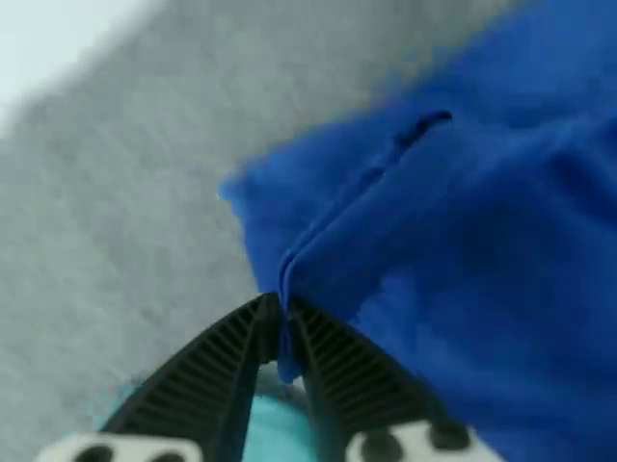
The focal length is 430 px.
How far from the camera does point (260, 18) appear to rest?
0.252m

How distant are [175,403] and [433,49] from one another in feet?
0.677

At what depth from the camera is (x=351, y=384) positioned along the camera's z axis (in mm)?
93

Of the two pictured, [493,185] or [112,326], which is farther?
[112,326]

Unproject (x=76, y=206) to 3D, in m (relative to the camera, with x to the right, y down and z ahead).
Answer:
(-0.145, -0.017, 0.274)

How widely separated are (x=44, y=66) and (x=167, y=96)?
0.102 meters

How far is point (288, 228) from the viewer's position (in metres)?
0.210

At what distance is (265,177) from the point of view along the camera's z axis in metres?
0.223

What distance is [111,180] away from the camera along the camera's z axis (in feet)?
0.882

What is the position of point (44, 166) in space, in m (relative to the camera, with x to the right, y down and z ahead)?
(-0.171, -0.044, 0.285)

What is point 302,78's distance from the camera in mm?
241

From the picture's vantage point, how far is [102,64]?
28.0 cm

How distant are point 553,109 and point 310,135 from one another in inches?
4.50

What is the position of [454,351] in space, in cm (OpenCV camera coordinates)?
(6.6, 5.3, 19.5)

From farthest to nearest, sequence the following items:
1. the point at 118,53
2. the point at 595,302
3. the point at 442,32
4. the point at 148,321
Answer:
the point at 118,53
the point at 148,321
the point at 442,32
the point at 595,302

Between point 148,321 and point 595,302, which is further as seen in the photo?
point 148,321

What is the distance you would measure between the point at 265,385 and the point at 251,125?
14.3 centimetres

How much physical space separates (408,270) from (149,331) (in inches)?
5.97

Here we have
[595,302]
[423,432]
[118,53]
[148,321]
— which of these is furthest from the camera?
[118,53]

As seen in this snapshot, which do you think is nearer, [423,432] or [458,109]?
[423,432]

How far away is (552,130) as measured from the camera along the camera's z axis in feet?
0.593

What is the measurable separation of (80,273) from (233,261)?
10.3 cm

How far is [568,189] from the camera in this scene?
18.6 cm
